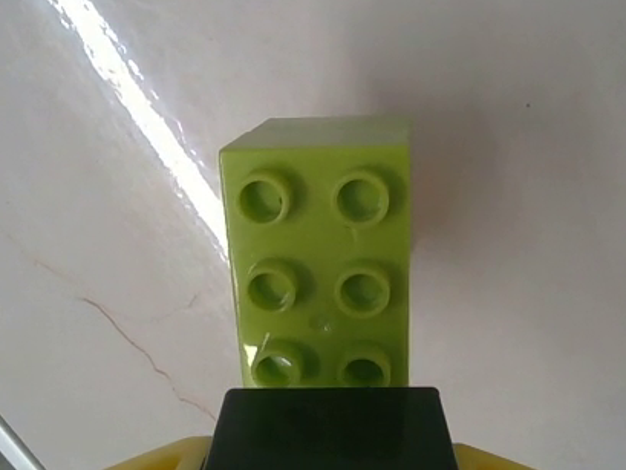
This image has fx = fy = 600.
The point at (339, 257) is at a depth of 0.099 m.
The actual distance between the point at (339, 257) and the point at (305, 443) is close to 0.033 m.
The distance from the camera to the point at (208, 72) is 0.174 m.
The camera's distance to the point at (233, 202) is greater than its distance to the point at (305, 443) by 0.022 m.
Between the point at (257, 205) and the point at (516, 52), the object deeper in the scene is the point at (516, 52).
